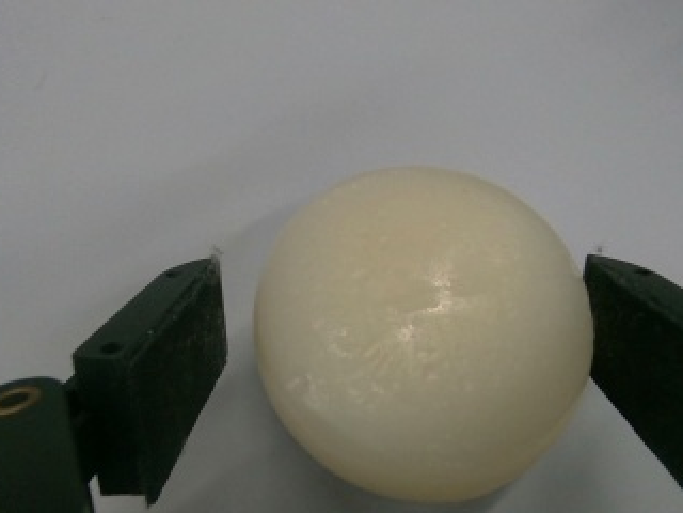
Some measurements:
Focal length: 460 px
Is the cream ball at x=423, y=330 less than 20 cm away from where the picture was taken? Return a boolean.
true
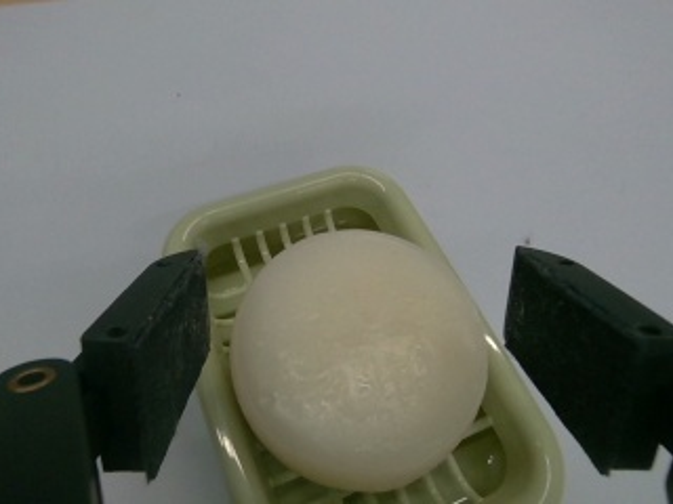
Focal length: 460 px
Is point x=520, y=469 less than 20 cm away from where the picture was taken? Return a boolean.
true
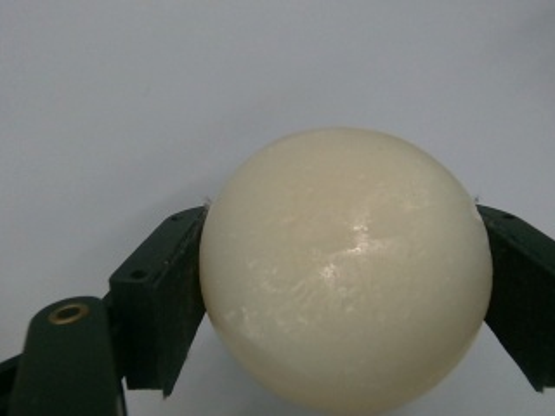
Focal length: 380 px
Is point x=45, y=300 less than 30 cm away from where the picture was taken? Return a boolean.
true
